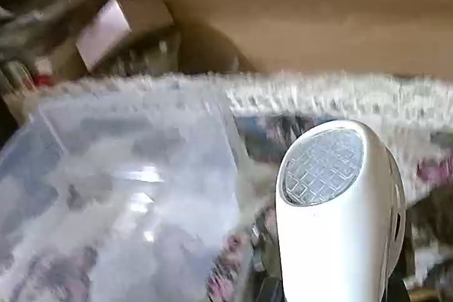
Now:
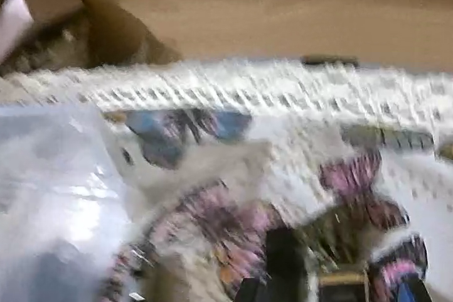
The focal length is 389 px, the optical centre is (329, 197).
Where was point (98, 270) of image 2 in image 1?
[208, 251]
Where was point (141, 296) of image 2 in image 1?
[262, 267]
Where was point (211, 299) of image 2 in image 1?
hidden
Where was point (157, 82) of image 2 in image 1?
[258, 91]
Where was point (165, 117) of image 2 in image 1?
[269, 121]
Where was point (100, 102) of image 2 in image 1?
[200, 108]
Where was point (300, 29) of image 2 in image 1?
[382, 51]
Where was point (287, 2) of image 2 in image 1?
[370, 26]
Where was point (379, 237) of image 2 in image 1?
out of view
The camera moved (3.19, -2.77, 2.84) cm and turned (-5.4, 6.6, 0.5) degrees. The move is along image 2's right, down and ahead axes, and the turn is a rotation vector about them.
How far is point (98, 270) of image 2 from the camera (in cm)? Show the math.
In image 1: (208, 251)
Lens distortion: too large to triangulate
Depth by eye: about 18.0 cm
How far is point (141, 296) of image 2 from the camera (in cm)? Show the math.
In image 1: (262, 267)
Lens distortion: too large to triangulate
Depth by eye: about 16.0 cm
